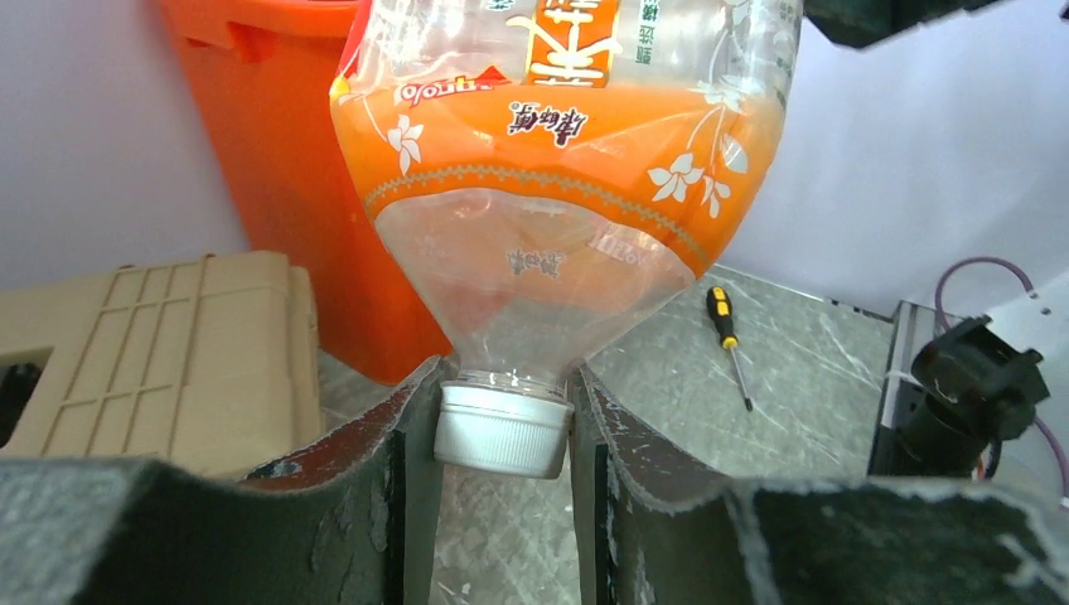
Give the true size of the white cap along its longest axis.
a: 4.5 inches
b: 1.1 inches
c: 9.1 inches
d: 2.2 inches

b

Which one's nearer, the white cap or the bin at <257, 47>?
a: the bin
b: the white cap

b

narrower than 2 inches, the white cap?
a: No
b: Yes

b

